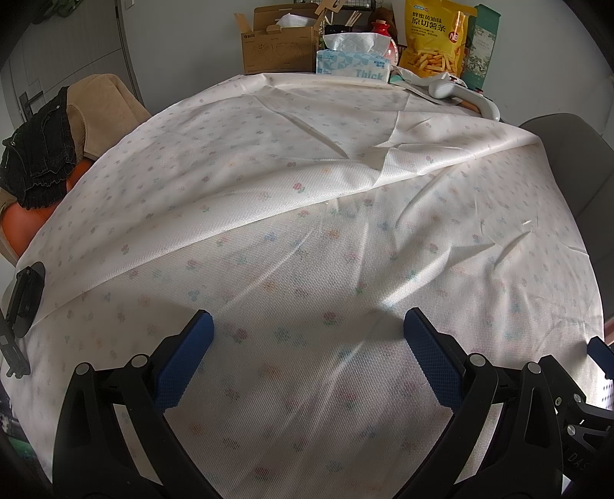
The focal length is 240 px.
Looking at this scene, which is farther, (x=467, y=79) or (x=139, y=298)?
(x=467, y=79)

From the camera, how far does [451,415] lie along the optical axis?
7.9 centimetres

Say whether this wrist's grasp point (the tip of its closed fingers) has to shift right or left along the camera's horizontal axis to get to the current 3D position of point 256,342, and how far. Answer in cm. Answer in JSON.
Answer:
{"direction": "left", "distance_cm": 2.5}

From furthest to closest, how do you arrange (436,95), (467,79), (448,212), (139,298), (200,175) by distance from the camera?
(467,79), (436,95), (200,175), (448,212), (139,298)

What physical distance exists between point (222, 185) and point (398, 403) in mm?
186

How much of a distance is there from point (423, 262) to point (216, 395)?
13.6 cm

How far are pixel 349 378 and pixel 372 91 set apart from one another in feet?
1.324

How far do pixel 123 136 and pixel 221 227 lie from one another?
411 mm

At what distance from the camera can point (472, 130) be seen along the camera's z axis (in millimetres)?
228

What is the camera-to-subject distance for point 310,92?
1.021 feet

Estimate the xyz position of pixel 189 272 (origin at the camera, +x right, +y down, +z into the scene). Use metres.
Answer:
(-0.072, 0.017, 0.131)

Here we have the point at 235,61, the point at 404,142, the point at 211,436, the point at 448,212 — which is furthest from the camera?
the point at 235,61

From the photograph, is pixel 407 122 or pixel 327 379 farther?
pixel 407 122

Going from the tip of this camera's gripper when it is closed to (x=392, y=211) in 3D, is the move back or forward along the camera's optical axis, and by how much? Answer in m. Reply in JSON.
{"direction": "forward", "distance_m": 0.026}

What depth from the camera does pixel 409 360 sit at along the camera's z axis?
0.330 feet

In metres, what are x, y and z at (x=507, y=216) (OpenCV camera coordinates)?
(0.186, -0.027, 0.160)

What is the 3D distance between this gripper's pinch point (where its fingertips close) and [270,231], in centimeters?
5.2

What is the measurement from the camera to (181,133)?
246mm

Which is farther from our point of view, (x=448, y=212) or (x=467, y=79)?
(x=467, y=79)

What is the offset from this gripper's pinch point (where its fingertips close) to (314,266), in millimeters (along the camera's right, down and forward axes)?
(4, -23, 3)

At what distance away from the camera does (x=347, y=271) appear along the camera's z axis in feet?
0.432

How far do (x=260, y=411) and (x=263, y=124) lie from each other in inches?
10.36

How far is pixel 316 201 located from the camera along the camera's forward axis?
15.7 centimetres

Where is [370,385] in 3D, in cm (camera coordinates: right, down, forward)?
(3.0, 6.6, 9.5)

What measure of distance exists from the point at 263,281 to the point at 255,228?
38 mm

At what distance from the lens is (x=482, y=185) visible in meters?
0.184

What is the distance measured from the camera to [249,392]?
93 millimetres
